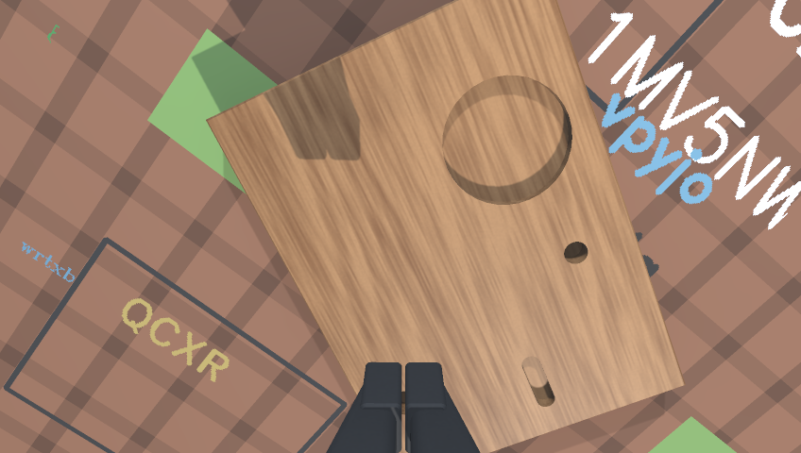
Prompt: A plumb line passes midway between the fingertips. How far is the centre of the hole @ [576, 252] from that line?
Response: 5.1 centimeters

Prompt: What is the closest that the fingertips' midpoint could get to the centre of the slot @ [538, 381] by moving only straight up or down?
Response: 4.8 centimeters

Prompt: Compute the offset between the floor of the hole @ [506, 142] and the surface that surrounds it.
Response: 0.4 centimeters

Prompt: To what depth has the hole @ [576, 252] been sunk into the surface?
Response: 0.5 centimeters

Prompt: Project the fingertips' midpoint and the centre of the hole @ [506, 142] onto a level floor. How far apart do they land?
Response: 5.5 centimeters

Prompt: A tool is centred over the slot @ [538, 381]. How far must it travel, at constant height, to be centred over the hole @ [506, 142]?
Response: 7.4 centimeters

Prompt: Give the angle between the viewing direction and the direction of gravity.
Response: 17°

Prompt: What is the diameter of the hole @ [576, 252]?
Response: 0.7 centimeters

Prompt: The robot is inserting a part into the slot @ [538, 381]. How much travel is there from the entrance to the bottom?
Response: 0.4 centimeters

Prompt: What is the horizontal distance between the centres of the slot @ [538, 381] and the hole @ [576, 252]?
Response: 4.3 centimeters

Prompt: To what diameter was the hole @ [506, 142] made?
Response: 3.4 centimeters

